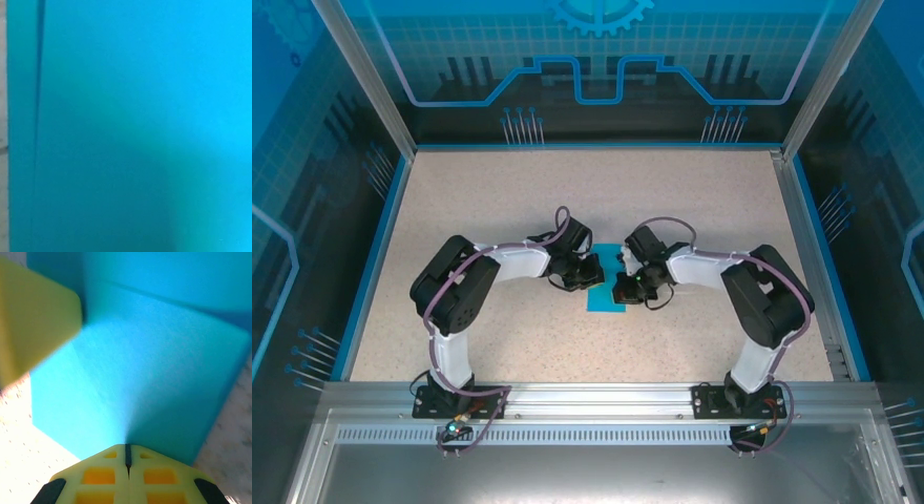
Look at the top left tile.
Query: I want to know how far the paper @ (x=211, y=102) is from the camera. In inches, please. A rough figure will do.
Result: about 3 in
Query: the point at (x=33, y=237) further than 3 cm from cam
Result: yes
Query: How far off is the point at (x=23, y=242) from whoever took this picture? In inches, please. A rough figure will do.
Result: about 3 in
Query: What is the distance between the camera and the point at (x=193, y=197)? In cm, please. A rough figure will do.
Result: about 8 cm
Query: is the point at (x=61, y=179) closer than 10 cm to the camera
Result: yes
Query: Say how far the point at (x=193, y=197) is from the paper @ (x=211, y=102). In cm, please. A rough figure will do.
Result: about 2 cm
